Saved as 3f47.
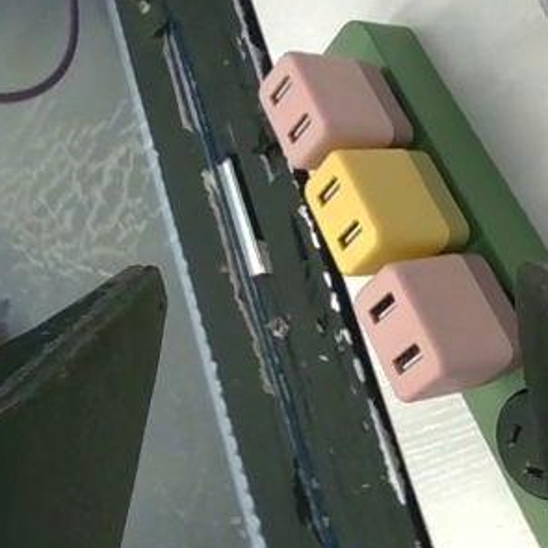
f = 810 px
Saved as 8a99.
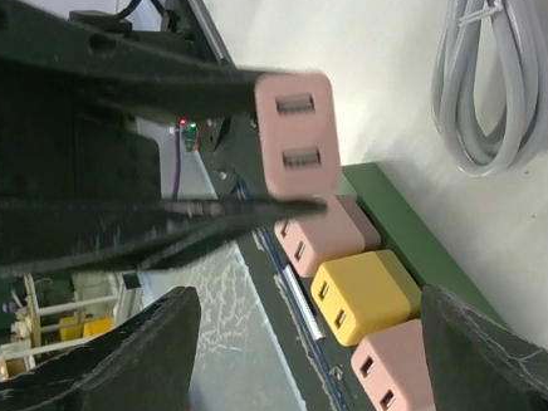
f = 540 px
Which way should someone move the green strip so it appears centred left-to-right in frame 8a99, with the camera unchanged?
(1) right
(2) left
(2) left
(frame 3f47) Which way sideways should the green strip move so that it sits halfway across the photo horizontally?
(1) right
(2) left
(2) left
